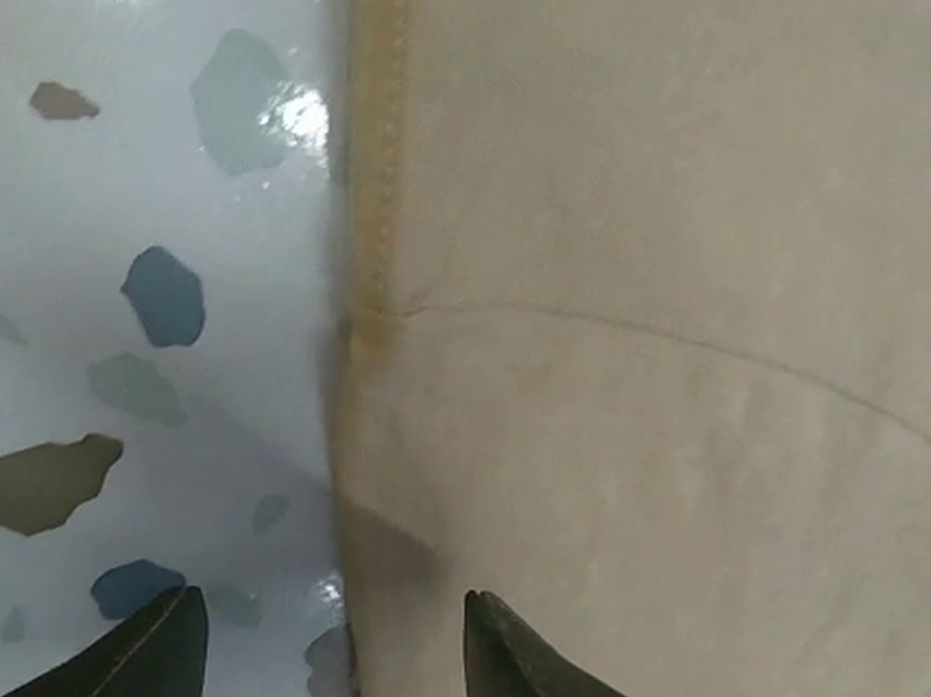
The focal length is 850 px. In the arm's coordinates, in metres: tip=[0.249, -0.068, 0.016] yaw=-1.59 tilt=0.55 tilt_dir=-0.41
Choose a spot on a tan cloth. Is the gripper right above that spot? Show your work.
Tan cloth: at (705, 382)
Where the gripper would land: (322, 587)
Gap right in the picture ~ 0.074 m
Gap up in the picture ~ 0.035 m
Picture right, in the arm's axes = (cos(yaw), sin(yaw)) = (cos(-1.59), sin(-1.59)) = (-0.019, -1.000)
Picture up, in the arm's axes = (-sin(yaw), cos(yaw)) = (1.000, -0.019)
Move = gap right * picture right + gap up * picture up = 0.074 * (-0.019, -1.000) + 0.035 * (1.000, -0.019) = (0.034, -0.075) m
New position = tip + move = (0.249, -0.068) + (0.034, -0.075) = (0.283, -0.143) m
Length of the move = sqrt(0.034**2 + (-0.075)**2) = 0.082 m
Lined up (within 0.02 m)? 0.082 >= 0.02, so no
